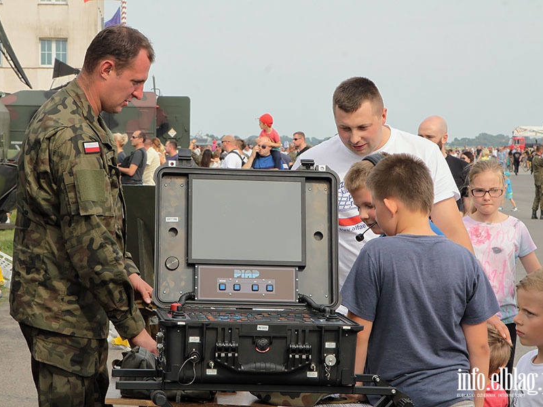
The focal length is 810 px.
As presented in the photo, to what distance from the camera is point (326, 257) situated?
3.11 m

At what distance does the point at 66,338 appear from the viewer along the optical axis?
3295 mm

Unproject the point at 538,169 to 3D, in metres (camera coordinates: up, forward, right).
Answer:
(0.92, 22.06, 7.19)

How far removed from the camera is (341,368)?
8.58ft

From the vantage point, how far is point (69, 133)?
3217 millimetres

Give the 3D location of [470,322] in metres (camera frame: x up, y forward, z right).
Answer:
(-0.43, 2.99, 0.72)

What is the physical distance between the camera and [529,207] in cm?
2653

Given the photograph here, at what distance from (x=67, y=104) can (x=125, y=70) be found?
0.28 m

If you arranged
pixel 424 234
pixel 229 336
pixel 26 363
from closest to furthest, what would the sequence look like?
pixel 229 336
pixel 424 234
pixel 26 363

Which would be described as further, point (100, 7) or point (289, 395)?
point (100, 7)

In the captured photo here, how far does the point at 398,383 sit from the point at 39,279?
147 cm

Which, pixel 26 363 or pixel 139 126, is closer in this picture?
pixel 26 363

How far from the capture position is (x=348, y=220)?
13.3 ft

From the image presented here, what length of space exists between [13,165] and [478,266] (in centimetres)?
1248

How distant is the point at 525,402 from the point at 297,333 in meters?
1.20

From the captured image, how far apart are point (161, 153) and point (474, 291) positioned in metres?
15.0

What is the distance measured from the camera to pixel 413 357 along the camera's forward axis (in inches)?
115

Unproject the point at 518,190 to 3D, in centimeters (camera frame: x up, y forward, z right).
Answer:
(62, 3843, 1158)

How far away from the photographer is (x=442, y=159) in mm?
4201

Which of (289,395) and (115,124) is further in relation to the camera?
(115,124)

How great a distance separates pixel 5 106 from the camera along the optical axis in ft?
61.7

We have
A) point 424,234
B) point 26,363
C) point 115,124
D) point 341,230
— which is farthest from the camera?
point 115,124

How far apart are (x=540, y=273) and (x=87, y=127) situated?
6.65 ft
